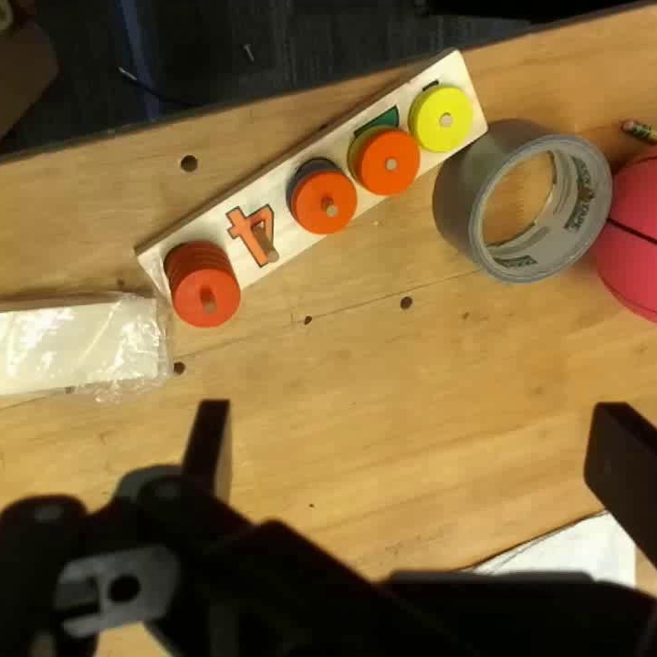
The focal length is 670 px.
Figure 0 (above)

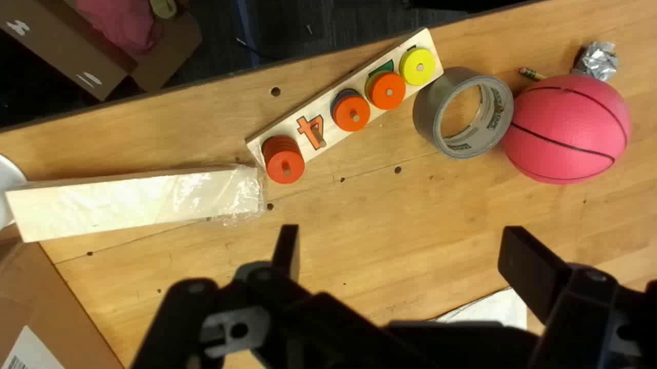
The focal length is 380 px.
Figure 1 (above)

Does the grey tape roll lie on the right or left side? right
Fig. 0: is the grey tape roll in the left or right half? right
